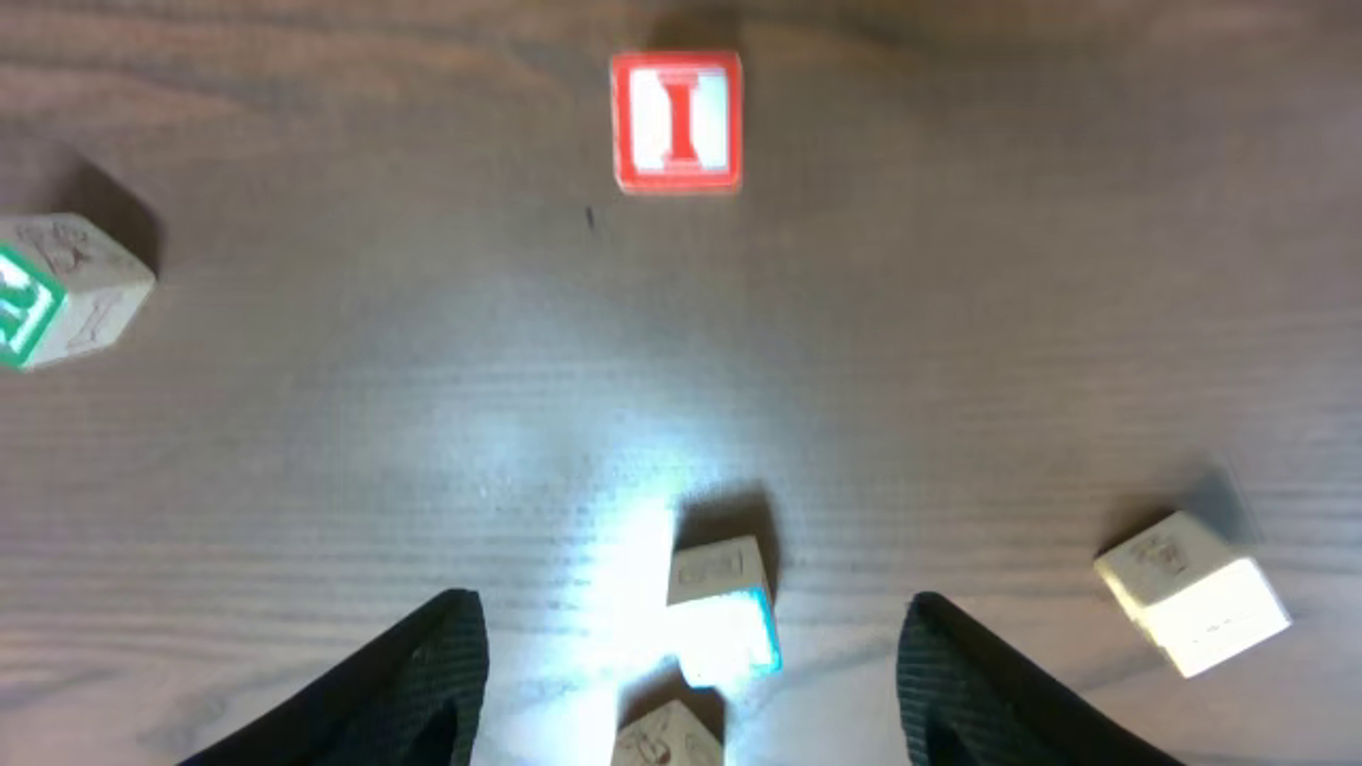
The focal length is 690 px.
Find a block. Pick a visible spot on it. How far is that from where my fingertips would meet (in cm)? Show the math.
Where the fingertips would meet: at (679, 628), depth ≈ 9.5 cm
Block: at (1188, 586), depth ≈ 19.3 cm
Ahead = object depth − fingertip depth = 19.3 − 9.5 = 9.8 cm
Right of the fingertips ≈ 14.2 cm
Down from the fingertips ≈ 2.3 cm
Total distance = √(ahead² + right² + down²) = √(9.8² + 14.2² + 2.3²) = 17.4 cm
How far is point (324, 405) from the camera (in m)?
0.217
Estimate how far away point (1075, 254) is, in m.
0.195
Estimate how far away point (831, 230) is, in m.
0.196
